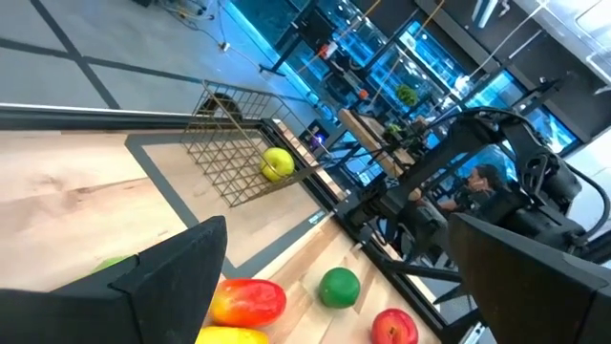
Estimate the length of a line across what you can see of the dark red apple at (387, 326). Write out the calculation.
Actual size ≈ 7.8 cm
Opposite edges: (372, 326), (415, 326)
Size in the image = 415 - 372 = 43 px
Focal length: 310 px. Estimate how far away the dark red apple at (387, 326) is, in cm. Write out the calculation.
Depth = focal length × actual size / size in the image = 310 × 7.8 / 43 = 56.2 cm
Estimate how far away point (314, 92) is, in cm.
450.8
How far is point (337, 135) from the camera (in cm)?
222.0
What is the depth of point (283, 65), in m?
4.552
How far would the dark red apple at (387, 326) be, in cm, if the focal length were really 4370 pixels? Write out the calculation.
Depth = focal length × actual size / size in the image = 4370 × 7.8 / 43 = 792.7 cm
